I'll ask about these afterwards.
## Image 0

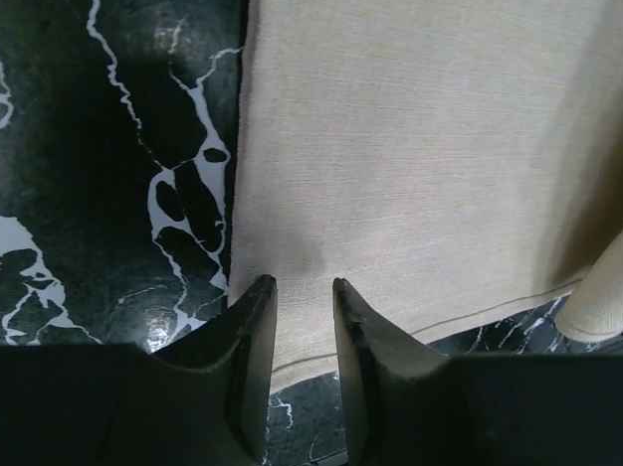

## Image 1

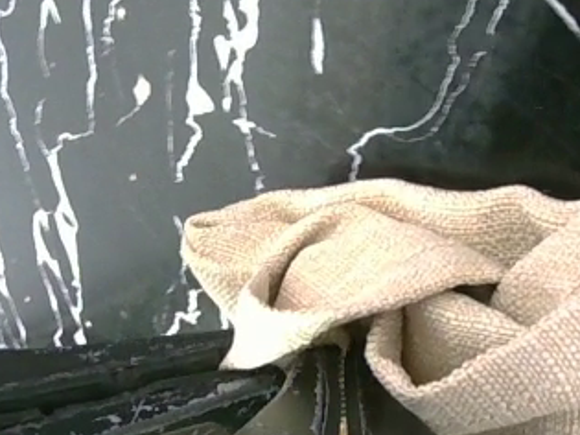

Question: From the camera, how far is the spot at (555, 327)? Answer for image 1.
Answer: 4 inches.

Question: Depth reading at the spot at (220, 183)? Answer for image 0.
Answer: 5 inches.

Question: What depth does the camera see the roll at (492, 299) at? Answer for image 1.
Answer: 5 inches.

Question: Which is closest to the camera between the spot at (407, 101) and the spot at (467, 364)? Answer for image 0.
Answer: The spot at (467, 364).

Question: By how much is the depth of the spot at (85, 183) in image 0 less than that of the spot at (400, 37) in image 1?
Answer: 1 inch.

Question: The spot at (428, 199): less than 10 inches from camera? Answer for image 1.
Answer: Yep.

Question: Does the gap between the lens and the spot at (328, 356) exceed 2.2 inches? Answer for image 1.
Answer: Yep.

